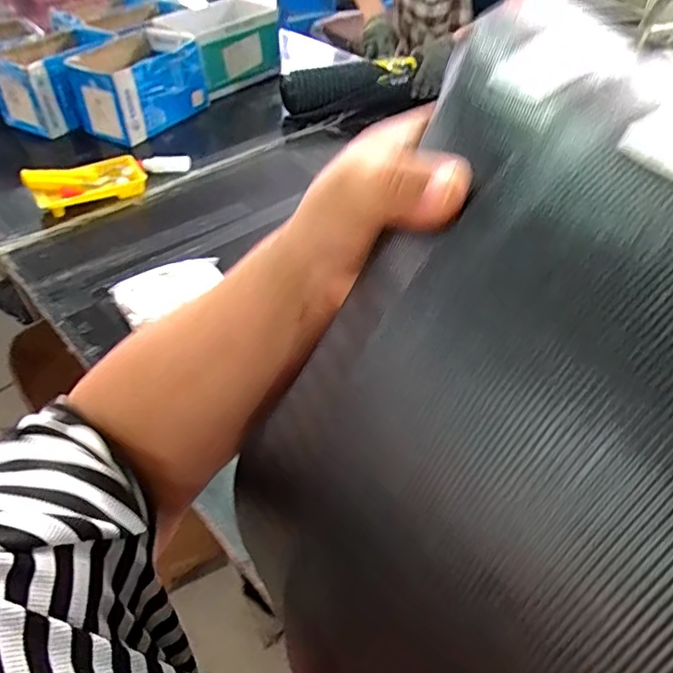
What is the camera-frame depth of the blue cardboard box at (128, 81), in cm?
114.3
